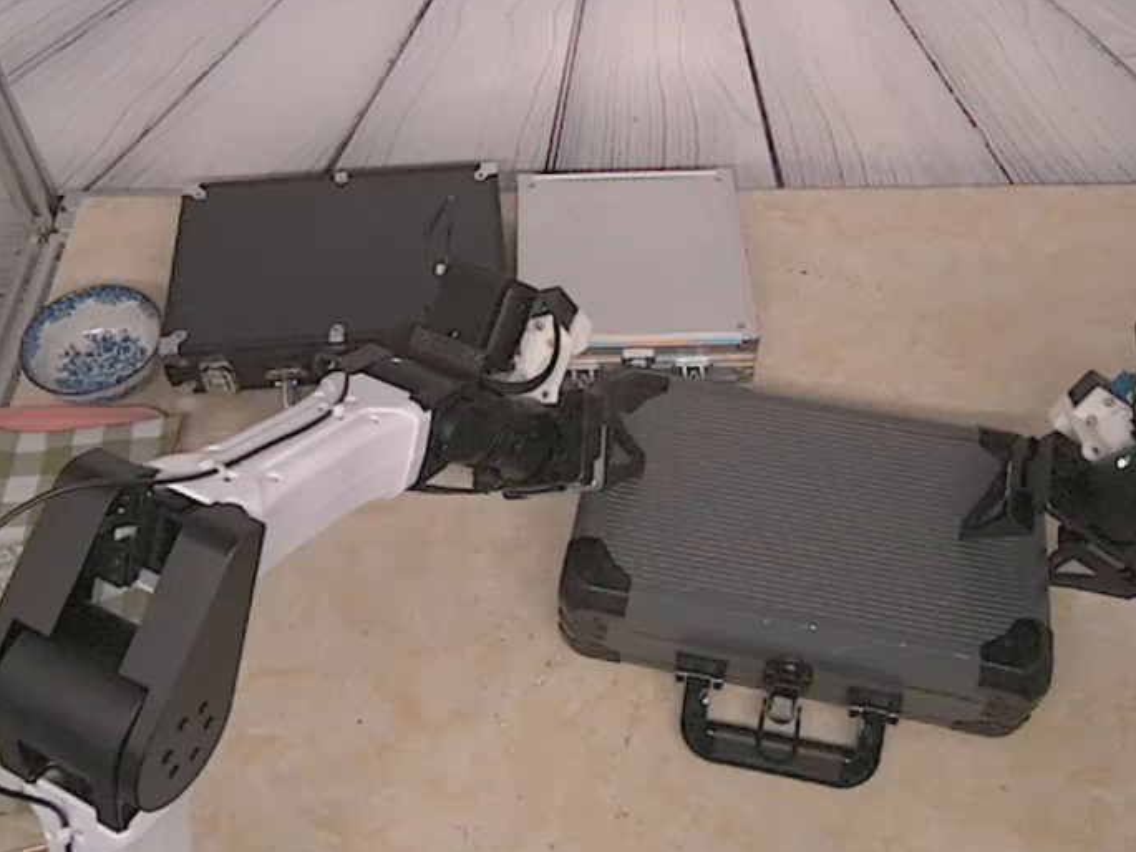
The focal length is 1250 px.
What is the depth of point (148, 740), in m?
0.493
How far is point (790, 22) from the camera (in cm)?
112.8
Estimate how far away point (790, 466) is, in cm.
92.5
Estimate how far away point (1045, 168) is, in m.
1.258
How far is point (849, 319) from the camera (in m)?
1.143
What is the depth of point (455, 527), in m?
0.998
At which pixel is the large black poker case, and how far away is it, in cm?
(811, 577), 86.7 cm
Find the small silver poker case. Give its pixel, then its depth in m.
(662, 264), 1.098 m
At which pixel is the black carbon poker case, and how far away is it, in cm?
(312, 252), 112.1 cm
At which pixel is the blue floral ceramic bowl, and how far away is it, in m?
(97, 342), 1.104 m
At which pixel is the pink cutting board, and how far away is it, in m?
(68, 415), 1.059 m
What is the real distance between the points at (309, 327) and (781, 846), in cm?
54.0
